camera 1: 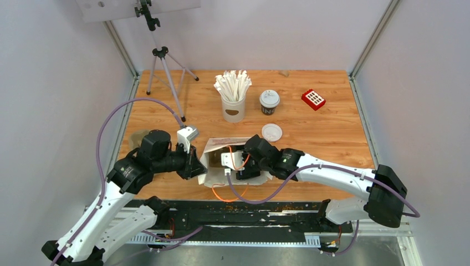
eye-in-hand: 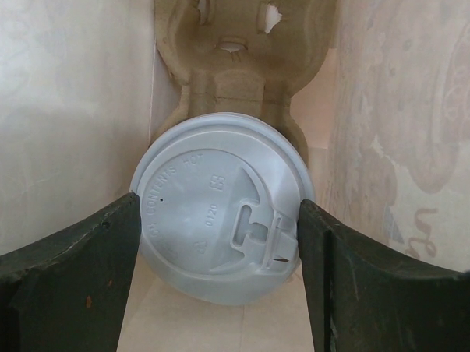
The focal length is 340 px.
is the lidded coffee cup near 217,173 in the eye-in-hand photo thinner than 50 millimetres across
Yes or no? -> no
